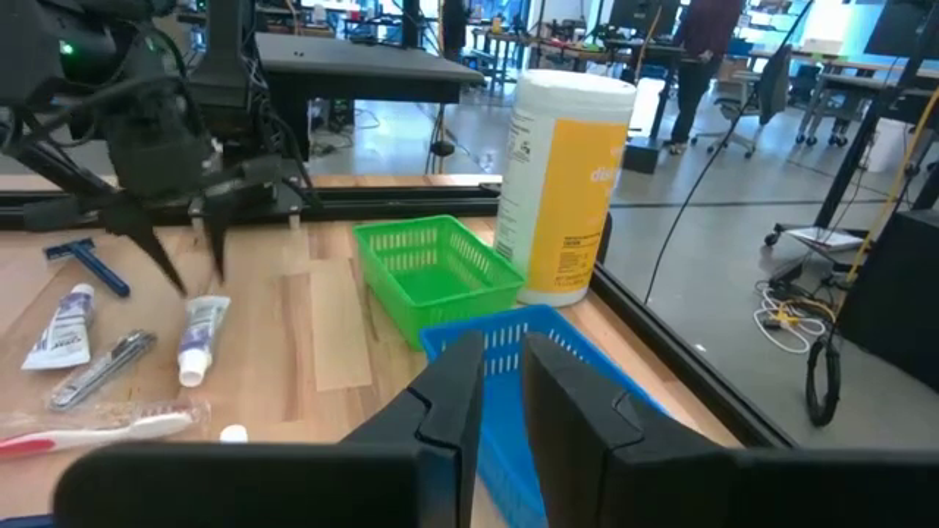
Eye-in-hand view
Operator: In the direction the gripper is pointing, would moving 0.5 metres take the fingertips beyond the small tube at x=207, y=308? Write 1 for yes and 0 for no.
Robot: 1
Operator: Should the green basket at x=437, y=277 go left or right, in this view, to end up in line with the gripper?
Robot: right
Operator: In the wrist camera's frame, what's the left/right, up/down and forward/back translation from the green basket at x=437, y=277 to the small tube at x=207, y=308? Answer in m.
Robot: left by 0.189 metres / down by 0.024 metres / back by 0.106 metres
